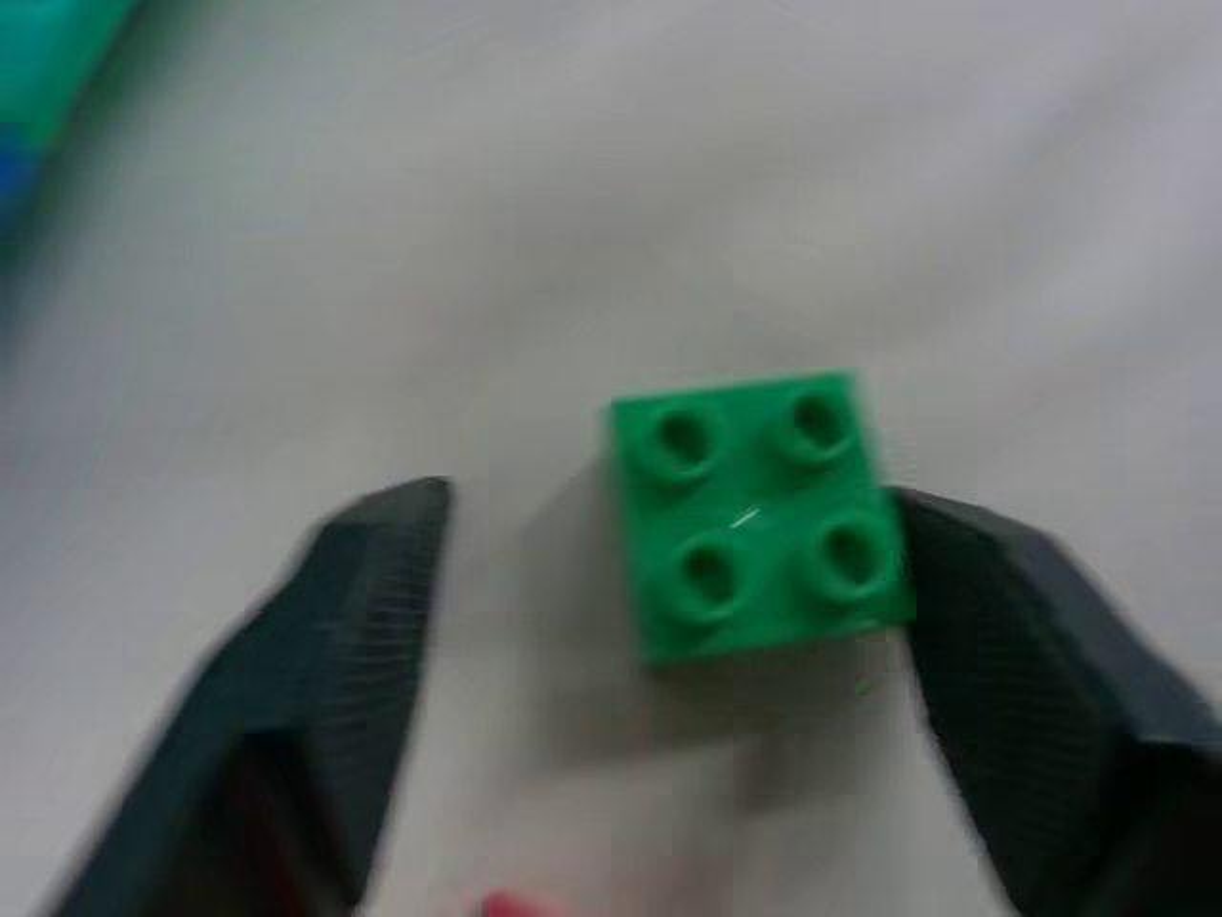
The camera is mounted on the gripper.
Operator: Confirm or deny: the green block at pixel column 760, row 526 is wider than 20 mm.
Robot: Yes
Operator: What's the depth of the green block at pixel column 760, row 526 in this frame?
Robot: 9.2 cm
